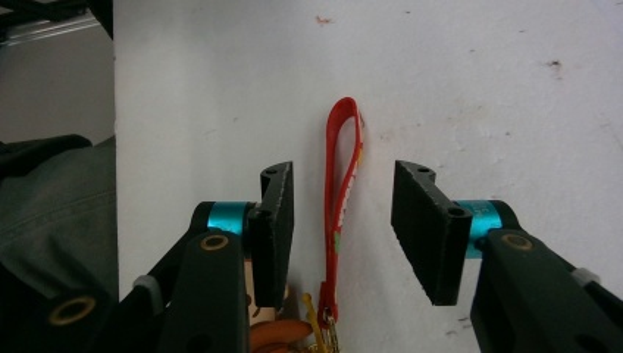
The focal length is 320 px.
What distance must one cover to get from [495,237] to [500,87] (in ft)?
0.460

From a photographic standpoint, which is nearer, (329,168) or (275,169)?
(275,169)

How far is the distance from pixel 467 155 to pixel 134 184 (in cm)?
18.7

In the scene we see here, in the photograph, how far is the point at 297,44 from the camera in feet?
0.673

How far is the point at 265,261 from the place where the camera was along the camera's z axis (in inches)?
3.01

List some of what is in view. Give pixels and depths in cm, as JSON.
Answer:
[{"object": "red strap", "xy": [346, 191], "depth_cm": 15.7}]

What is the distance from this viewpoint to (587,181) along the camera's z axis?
0.152 m

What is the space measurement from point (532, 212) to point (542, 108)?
5.9 cm

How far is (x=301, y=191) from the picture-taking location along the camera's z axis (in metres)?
0.170

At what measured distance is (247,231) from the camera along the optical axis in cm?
7.7

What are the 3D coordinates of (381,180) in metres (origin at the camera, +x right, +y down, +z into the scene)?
(0.036, 0.002, 0.166)

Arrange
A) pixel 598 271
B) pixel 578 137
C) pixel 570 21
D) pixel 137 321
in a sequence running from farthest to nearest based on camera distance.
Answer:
pixel 570 21
pixel 578 137
pixel 598 271
pixel 137 321

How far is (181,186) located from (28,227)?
6.11 inches

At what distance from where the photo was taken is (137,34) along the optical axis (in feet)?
0.752

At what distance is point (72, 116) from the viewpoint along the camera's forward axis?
3.539 feet

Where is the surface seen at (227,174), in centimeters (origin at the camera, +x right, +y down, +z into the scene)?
(-4.7, -0.1, 18.0)

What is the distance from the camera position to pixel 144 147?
0.195 metres

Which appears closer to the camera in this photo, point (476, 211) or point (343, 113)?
point (476, 211)
